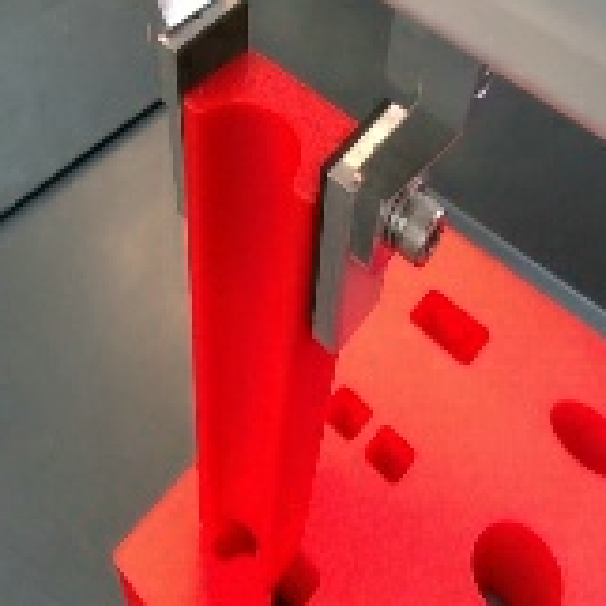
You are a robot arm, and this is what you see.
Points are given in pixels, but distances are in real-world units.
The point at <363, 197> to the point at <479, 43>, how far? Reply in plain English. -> About 3.2 centimeters apart.
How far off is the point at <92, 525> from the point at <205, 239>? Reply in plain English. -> My estimate is 19.0 centimeters.
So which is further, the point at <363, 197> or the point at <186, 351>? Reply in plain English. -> It's the point at <186, 351>.
